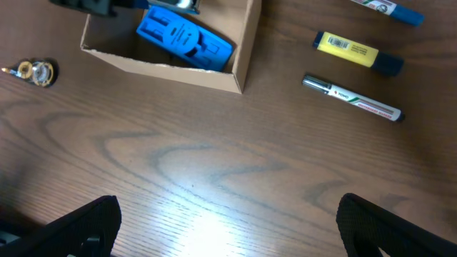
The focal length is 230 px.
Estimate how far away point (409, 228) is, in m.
0.066
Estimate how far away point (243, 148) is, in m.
0.336
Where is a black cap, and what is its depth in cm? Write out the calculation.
Location: (388, 64)
Opposite edges: (376, 58), (400, 70)
Size in the image = √((400 - 376)² + (70 - 58)²) = 27 px
True size ≈ 3.4 cm
Depth = focal length · true size / size in the image = 230 · 3.4 / 27 = 29.0 cm
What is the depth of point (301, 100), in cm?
33.0
